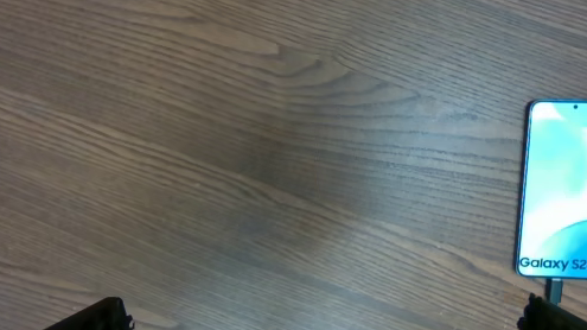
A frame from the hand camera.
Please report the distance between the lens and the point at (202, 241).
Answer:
I'd estimate 14.7 in.
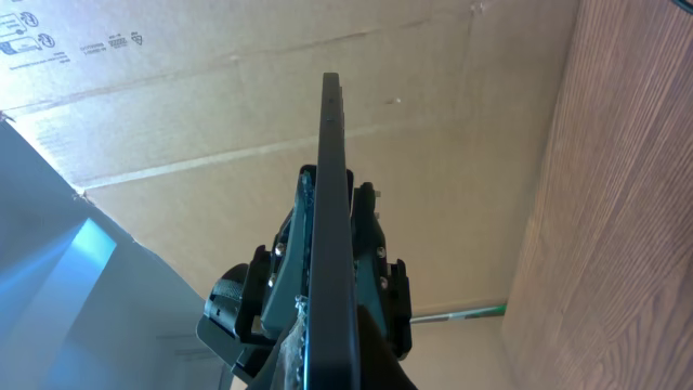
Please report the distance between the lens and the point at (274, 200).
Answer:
I'd estimate 24.5 in.
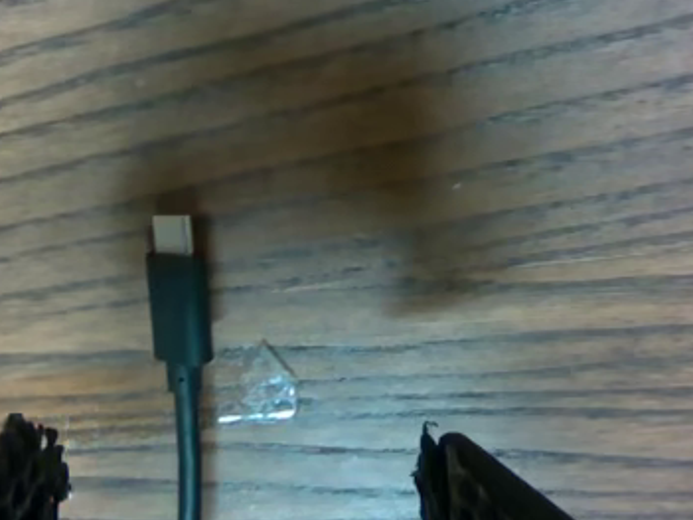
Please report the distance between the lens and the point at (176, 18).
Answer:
I'd estimate 4.1 in.
